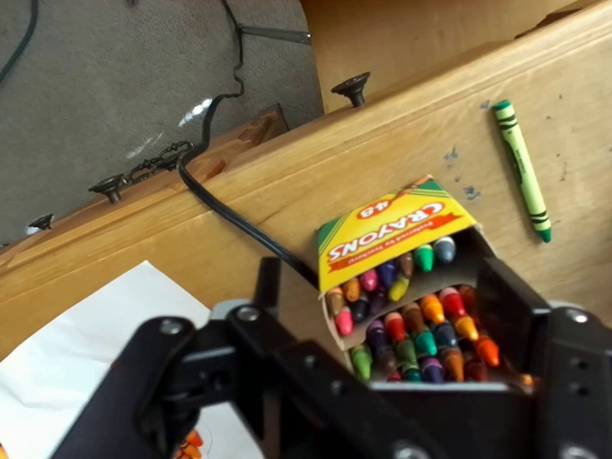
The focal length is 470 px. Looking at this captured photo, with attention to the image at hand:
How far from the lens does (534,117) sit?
26.3 cm

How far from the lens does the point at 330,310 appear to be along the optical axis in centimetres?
20.2

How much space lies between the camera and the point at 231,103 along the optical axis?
996 mm

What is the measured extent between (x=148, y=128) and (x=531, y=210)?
35.74 inches

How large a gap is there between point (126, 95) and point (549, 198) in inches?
36.69

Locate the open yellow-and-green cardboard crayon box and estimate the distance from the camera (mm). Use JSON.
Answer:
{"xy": [390, 238], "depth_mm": 219}

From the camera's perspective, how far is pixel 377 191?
0.277 metres

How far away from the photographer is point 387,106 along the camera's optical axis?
0.884ft

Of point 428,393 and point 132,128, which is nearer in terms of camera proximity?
point 428,393

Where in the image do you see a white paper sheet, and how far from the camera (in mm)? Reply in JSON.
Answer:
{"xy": [72, 345], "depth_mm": 311}

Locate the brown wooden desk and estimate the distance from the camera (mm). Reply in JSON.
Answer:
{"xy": [594, 153], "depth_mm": 270}

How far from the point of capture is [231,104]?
3.272ft

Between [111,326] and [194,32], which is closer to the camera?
[111,326]

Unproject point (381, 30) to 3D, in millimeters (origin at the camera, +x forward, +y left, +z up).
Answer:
(581, -93, 246)

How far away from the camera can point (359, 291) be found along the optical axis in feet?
0.666

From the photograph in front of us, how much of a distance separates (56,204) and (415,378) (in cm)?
110.2

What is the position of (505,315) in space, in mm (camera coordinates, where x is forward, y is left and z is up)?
(144, -61, -26)

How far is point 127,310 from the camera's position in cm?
28.2

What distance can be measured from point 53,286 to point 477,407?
290 millimetres

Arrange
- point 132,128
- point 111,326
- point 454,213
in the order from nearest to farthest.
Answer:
1. point 454,213
2. point 111,326
3. point 132,128
